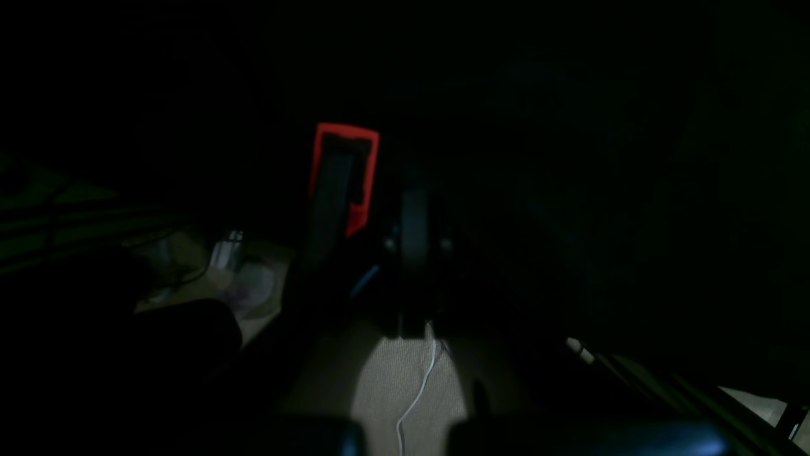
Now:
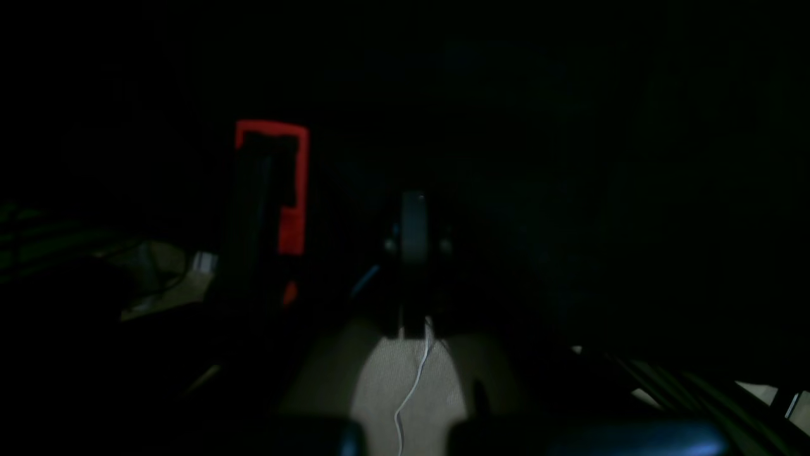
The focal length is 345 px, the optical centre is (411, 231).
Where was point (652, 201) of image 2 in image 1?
[689, 220]
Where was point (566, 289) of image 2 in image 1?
[605, 298]
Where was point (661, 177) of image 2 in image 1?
[699, 198]
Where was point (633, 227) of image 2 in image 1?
[670, 243]
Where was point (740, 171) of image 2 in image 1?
[772, 198]
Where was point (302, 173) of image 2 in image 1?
[371, 174]
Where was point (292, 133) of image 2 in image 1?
[366, 137]
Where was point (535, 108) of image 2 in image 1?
[587, 128]
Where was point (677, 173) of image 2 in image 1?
[714, 196]
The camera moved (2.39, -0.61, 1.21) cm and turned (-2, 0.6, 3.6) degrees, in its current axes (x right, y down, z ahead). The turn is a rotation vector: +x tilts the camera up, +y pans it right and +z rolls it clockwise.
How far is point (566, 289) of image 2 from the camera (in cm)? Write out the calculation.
Match in image 1: (605, 298)
Lens distortion: small
With the camera's turn undone = (605, 298) rotated by (2, -0.6, -3.6) degrees = (603, 273)
Parallax in x = 603 - 566 = 37 px
Pixels from centre = 603 - 411 = 192 px
Depth = (focal length · move right - pixels from centre · move ahead) / parallax = (345 · 2.39 - 192 · 1.21) / 37 = (824.55 - 232.32) / 37 = 592.23 / 37 = 16.0 cm
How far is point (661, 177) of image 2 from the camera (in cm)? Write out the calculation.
Match in image 1: (699, 198)
Lens distortion: small
With the camera's turn undone = (699, 198) rotated by (2, -0.6, -3.6) degrees = (691, 168)
Parallax in x = 691 - 661 = 30 px
Pixels from centre = 691 - 411 = 280 px
Depth = (focal length · move right - pixels from centre · move ahead) / parallax = (345 · 2.39 - 280 · 1.21) / 30 = (824.55 - 338.8) / 30 = 485.75 / 30 = 16.2 cm
